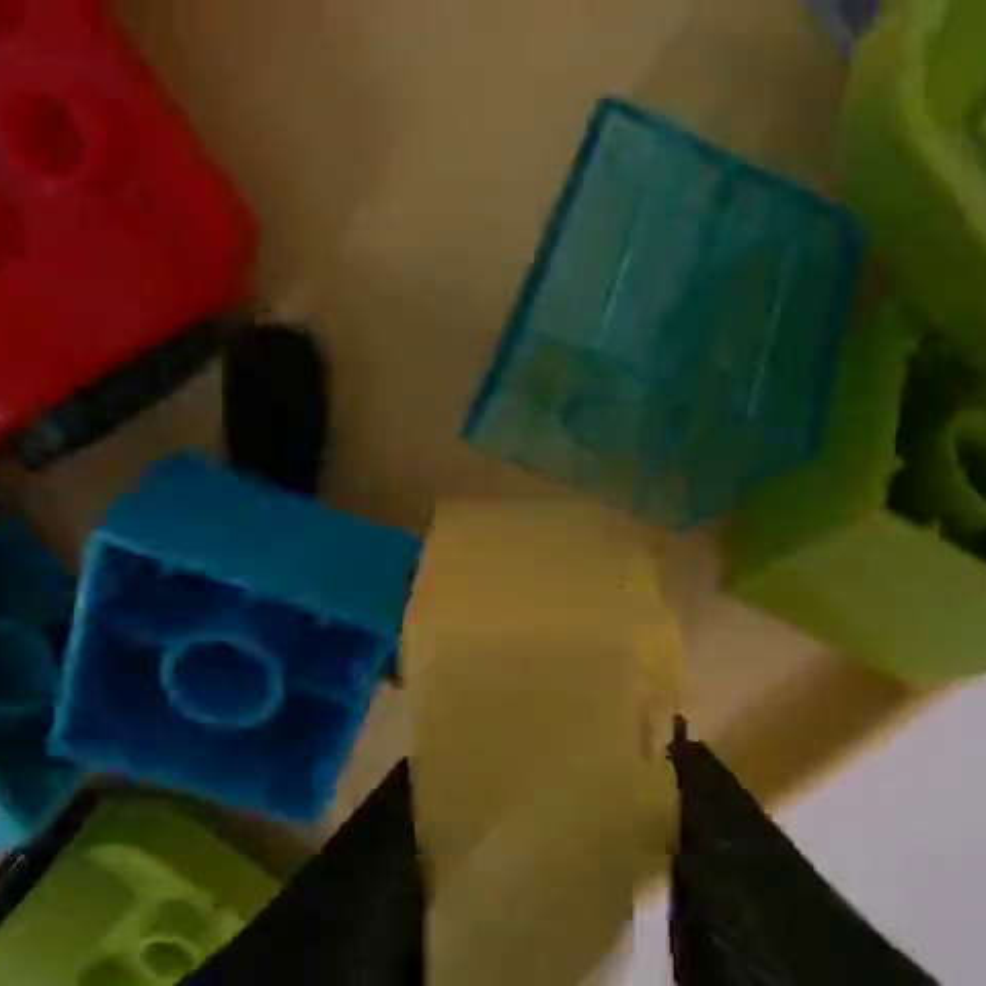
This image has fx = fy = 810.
- If the wrist camera rolled 180 degrees about its lens axis, on which side of the teal brick located at column 666, row 309 would the blue brick located at column 226, row 635 appear, right or left?
- right
- Which way, left or right, should the blue brick located at column 226, row 635 be pushed, as seen from the camera, to bring it to the middle of the picture?
- right
- Which way, right or left, should you tell someone standing in front of the camera and facing it to turn so the teal brick located at column 666, row 309 is straight ahead?
- left
- If paint floods the photo upward from the bottom, does the yellow block located at column 547, row 689 stay clear of it longer than the teal brick located at column 666, row 309?
- no
- Once the picture is rotated 180 degrees, which would have the larger top-origin y pixel value, the blue brick located at column 226, row 635 or the teal brick located at column 666, row 309?
- the teal brick
